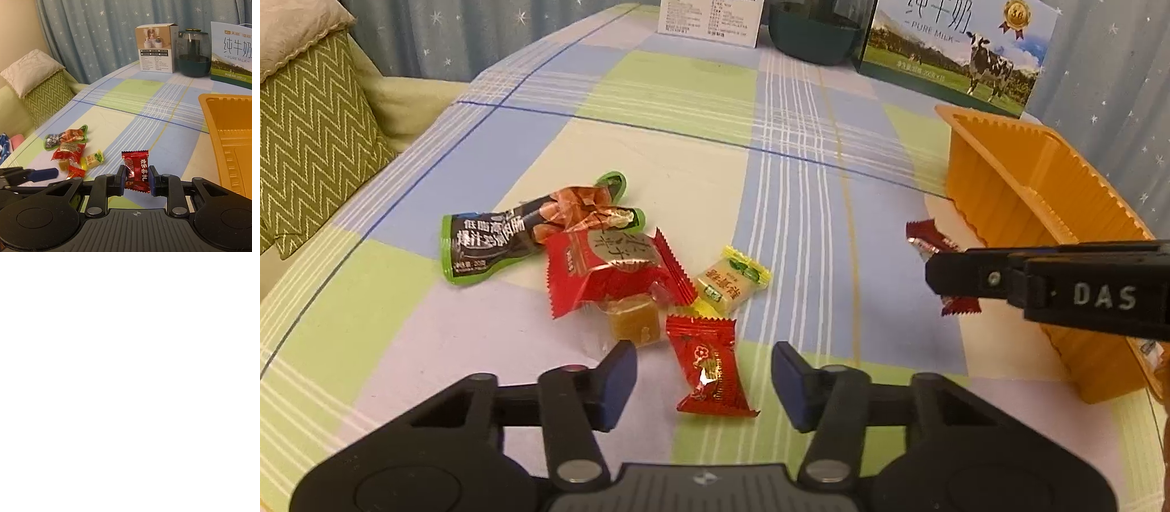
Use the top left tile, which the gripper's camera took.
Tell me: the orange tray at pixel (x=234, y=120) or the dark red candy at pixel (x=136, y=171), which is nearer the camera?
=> dark red candy
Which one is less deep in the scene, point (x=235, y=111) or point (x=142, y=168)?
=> point (x=142, y=168)
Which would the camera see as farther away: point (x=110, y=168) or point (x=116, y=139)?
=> point (x=116, y=139)
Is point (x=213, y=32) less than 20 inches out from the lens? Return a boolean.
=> True
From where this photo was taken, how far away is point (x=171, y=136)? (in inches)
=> 10.3
